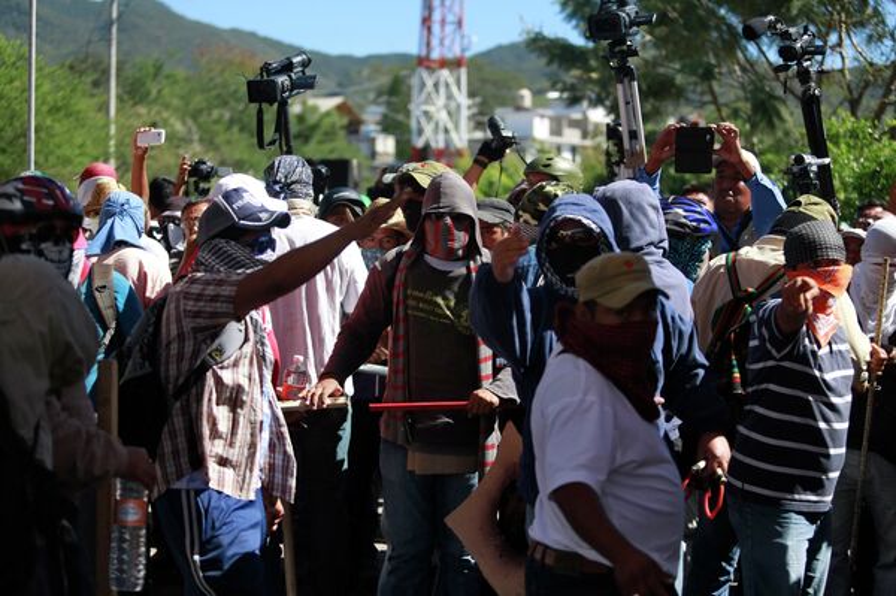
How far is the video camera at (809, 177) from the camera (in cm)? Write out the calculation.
Endpoints: (787, 166), (829, 166)
Real size ≈ 22.0 cm
Size in the image = 829 − 787 = 42 px
Focal length ≈ 1540 px
Distance = focal length × real size / size in the image = 1540 × 22.0 / 42 = 806.7 cm
